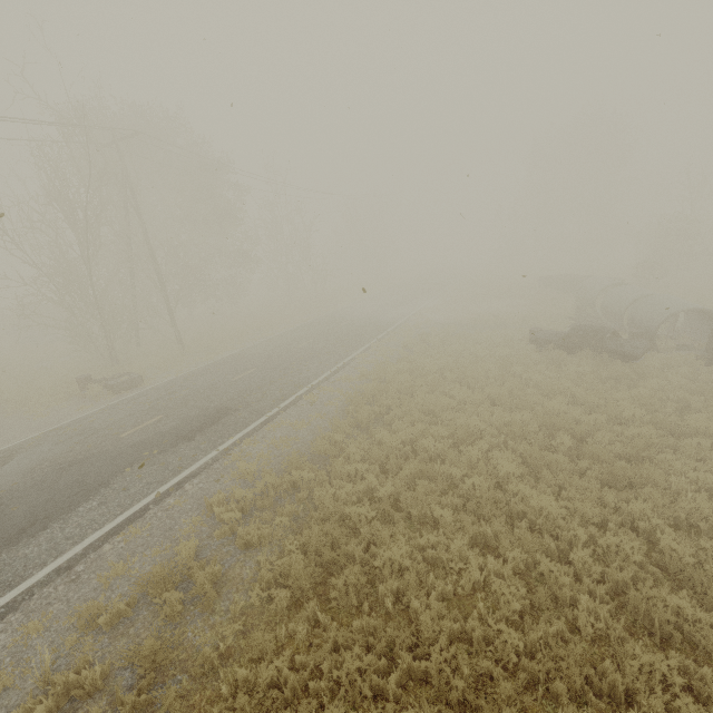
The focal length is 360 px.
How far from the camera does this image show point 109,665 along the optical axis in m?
5.16

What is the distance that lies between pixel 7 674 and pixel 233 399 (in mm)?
8943

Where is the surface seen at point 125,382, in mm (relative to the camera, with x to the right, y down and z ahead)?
(-10486, 1188, 16172)

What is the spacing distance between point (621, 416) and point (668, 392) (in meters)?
2.81

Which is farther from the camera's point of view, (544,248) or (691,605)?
(544,248)

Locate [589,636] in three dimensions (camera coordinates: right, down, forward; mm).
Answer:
(3263, 3917, 4984)

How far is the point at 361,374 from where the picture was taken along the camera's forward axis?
15.3m

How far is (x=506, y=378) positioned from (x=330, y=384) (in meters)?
6.96

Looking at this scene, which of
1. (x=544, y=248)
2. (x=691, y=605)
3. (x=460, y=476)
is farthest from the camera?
(x=544, y=248)

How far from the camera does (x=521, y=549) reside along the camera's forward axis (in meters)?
6.55

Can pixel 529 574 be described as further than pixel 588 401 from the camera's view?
No

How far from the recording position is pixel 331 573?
6598 millimetres

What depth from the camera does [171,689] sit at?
4.61m

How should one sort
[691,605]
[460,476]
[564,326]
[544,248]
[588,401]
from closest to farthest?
[691,605]
[460,476]
[588,401]
[564,326]
[544,248]

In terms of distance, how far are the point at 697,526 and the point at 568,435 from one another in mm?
3211

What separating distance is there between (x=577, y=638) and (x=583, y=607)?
1.46ft

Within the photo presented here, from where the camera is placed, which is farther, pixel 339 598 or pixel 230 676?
pixel 339 598

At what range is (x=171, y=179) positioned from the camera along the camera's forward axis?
85.8 ft

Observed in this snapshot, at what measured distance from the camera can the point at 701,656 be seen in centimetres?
478

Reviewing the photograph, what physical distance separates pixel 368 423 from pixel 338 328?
508 inches

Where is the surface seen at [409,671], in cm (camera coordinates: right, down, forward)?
(73, 435, 493)
